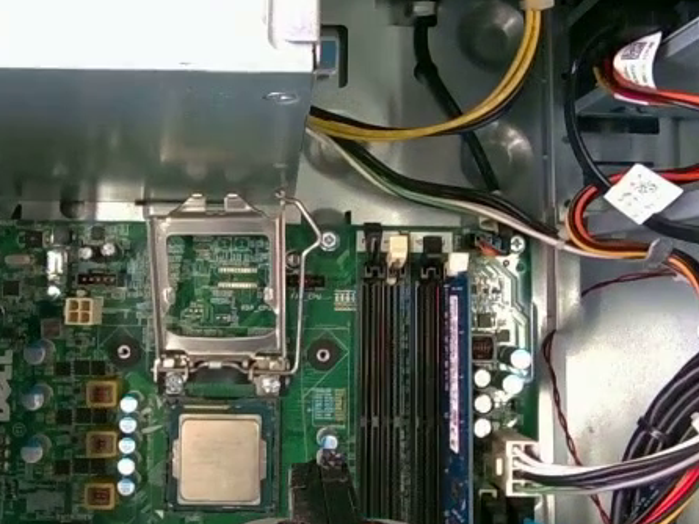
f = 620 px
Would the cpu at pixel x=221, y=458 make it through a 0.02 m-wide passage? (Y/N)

N

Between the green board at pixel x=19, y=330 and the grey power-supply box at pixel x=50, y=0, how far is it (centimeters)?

That's roughly 16.6 cm.

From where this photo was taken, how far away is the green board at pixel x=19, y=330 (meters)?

Looks like 0.236 m.

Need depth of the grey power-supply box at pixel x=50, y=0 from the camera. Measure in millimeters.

Looks like 100 mm.

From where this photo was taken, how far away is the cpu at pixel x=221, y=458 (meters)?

The depth is 0.227 m.

